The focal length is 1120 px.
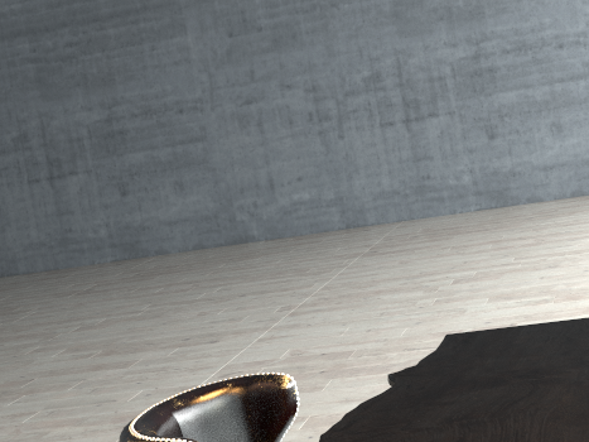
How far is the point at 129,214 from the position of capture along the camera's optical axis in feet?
49.9

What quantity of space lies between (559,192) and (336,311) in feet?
17.9

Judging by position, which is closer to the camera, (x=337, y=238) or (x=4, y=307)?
(x=4, y=307)

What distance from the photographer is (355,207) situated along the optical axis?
14322mm

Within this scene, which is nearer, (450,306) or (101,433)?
(101,433)

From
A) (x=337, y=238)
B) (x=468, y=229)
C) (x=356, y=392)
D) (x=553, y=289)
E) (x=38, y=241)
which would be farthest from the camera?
(x=38, y=241)

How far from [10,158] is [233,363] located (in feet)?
28.3

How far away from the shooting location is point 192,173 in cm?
1488

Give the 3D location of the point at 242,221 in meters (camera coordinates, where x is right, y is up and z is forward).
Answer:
(-0.67, 0.00, 14.78)

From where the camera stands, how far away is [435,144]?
45.6ft

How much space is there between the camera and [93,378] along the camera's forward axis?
8248mm

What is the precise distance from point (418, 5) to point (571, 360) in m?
11.2

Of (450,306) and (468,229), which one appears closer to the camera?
(450,306)

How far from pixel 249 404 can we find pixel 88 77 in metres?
13.0

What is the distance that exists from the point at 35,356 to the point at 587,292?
4.51 metres

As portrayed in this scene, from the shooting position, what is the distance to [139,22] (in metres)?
14.8

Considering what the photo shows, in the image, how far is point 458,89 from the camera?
13723 mm

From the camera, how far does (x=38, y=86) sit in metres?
15.3

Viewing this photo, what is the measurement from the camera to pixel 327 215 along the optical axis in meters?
14.4

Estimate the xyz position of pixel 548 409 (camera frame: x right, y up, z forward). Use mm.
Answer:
(577, -428, 2557)

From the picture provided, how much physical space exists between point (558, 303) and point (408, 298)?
1.52m

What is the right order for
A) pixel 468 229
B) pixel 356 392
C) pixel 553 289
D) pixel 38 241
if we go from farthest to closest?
pixel 38 241
pixel 468 229
pixel 553 289
pixel 356 392

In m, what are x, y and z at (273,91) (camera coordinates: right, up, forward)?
(-0.28, 1.67, 14.40)
